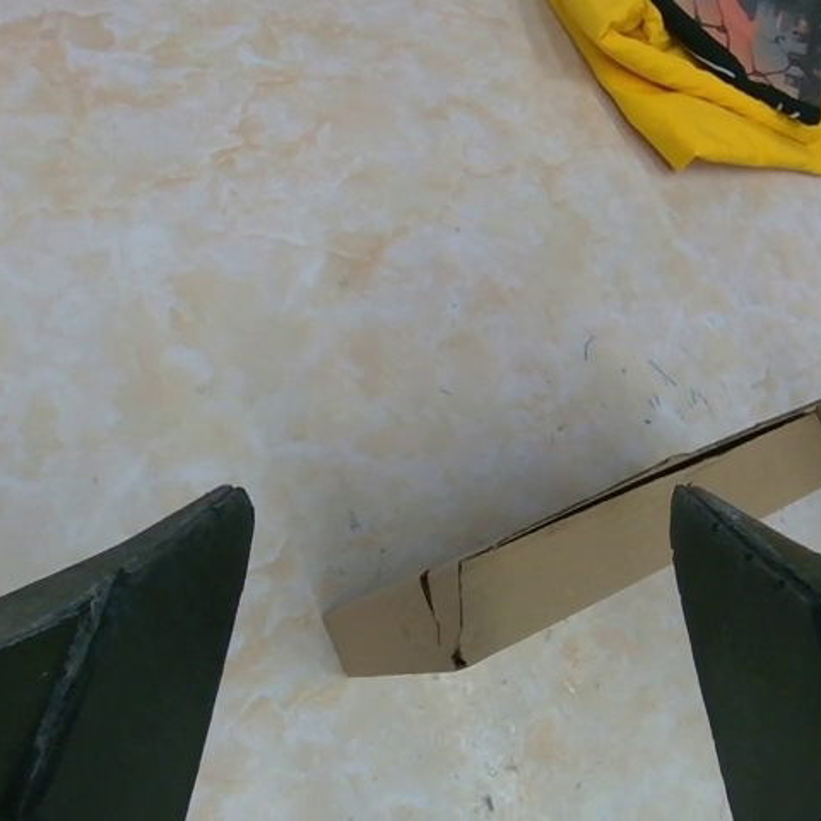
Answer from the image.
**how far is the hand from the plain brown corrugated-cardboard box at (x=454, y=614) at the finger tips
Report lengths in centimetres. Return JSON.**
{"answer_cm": 9}

